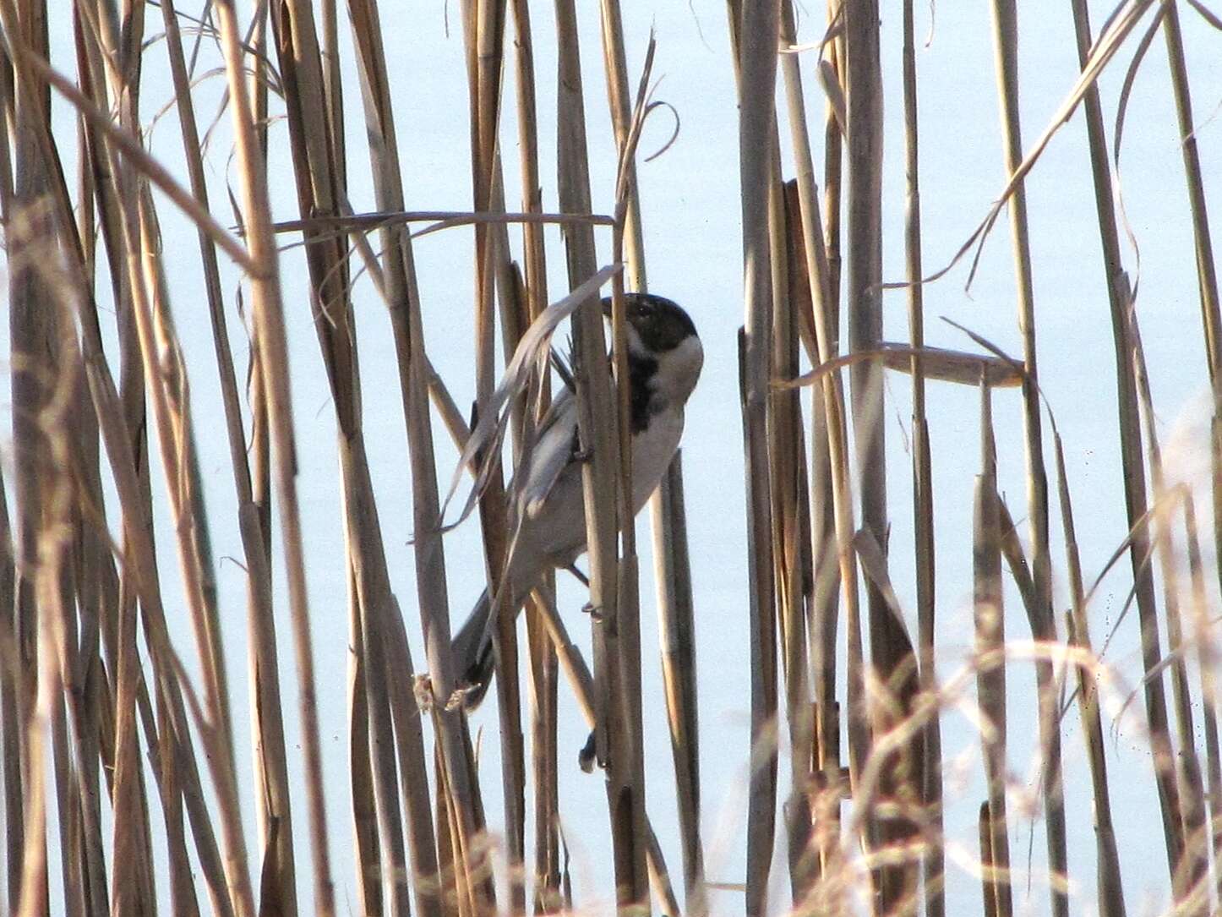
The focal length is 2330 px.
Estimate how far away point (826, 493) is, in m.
0.578
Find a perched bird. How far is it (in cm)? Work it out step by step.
Pixel: (562, 466)
Endpoints: (460, 682), (684, 312)
Apparent size = sqrt((684 - 460)**2 + (682 - 312)**2) = 433 px
True size ~ 13.8 cm
Distance = focal length * true size / apparent size = 2330 * 13.8 / 433 = 74.3 cm
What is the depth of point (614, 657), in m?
0.548
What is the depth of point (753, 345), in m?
0.542
